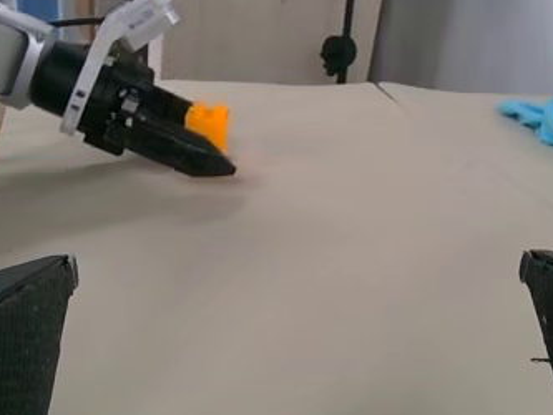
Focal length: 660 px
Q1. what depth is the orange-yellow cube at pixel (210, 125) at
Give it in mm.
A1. Around 474 mm.

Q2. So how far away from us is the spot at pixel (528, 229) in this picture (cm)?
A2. It's 45 cm away.

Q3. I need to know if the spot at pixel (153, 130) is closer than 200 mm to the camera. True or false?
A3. False

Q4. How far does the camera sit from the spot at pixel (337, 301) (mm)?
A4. It's about 335 mm away.

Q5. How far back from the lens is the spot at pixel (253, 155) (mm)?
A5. I'd estimate 515 mm.

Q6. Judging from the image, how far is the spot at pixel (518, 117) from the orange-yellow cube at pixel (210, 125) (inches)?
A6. ~16 in

